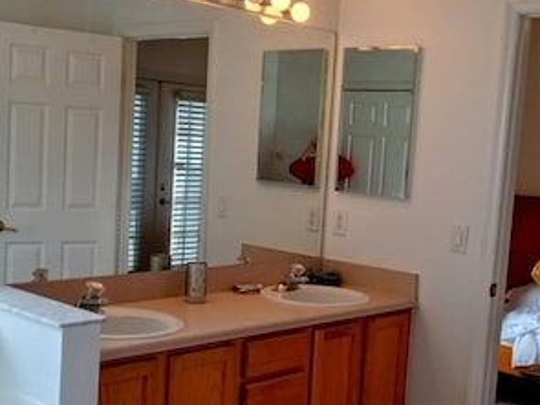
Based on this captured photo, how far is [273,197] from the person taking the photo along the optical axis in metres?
3.74

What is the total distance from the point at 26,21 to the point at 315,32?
4.62 ft

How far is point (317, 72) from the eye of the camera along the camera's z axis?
381cm

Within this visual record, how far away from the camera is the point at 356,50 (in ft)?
12.4

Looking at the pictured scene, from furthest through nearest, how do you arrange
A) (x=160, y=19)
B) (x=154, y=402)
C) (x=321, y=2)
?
(x=321, y=2)
(x=160, y=19)
(x=154, y=402)

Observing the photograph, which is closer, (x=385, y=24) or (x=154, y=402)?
(x=154, y=402)

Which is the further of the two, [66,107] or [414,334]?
[414,334]

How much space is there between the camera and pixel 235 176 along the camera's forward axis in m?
3.56

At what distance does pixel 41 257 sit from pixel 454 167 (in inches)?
65.1

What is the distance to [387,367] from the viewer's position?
3518 millimetres

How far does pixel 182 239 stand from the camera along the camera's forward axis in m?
3.33

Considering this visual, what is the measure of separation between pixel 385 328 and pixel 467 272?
1.33ft

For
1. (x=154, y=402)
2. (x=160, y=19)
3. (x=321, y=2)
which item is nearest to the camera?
(x=154, y=402)

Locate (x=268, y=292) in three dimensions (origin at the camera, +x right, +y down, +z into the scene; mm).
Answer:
(-7, 371, 3528)

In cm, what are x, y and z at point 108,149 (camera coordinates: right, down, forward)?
(-56, -18, 302)

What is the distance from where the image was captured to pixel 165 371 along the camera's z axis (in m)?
2.67

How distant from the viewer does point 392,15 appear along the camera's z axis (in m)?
3.65

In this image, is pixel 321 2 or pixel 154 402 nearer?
pixel 154 402

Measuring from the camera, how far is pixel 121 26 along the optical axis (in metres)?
3.02

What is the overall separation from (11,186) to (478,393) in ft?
6.51

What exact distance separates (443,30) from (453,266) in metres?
0.96

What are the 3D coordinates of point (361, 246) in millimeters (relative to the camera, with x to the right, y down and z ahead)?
(407, 195, 3784)

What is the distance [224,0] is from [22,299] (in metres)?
1.51
